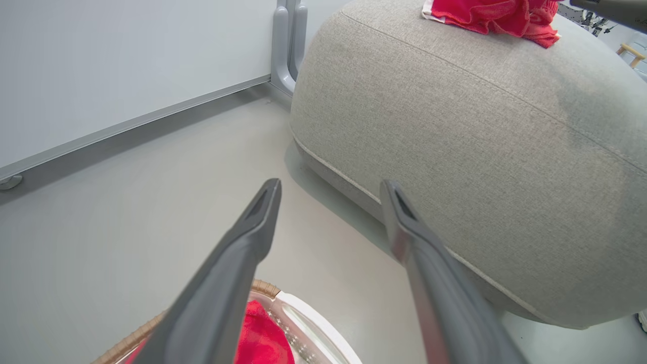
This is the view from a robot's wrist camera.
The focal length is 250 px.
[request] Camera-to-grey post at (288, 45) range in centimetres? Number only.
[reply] 64.1
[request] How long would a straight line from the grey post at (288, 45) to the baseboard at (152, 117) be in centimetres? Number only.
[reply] 37.3
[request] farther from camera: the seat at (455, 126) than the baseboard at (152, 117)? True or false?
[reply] false
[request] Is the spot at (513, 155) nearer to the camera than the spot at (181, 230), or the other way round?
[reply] spot at (513, 155)
